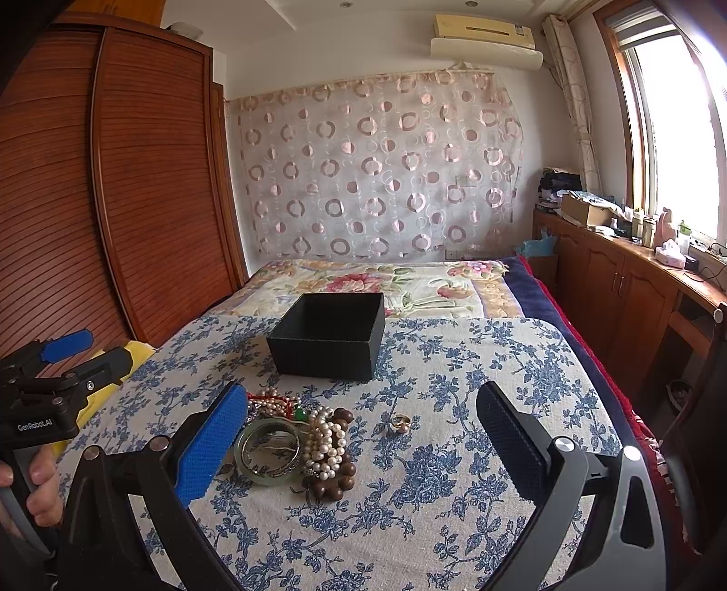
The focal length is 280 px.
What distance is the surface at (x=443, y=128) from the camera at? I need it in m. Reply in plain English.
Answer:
The surface at (x=443, y=128) is at a depth of 1.70 m.
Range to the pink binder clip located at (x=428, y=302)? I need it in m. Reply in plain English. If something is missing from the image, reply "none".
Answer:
none
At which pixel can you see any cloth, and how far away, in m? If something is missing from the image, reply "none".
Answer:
(x=455, y=500), 0.18 m
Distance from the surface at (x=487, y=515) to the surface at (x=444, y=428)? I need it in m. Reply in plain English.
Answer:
The distance of the surface at (x=444, y=428) from the surface at (x=487, y=515) is about 0.10 m.
